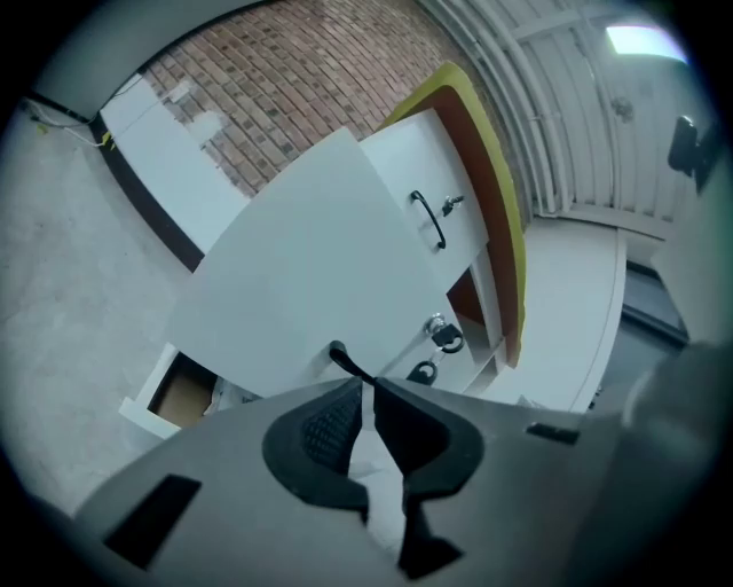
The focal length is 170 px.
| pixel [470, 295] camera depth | 64.1 cm. |
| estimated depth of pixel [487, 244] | 39.2 cm. |
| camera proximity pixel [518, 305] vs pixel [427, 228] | Pixel [427, 228]. |
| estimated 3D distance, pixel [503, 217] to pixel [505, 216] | 0.7 cm. |
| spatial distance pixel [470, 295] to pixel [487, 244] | 30.3 cm. |
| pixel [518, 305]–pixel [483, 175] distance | 39.6 cm. |
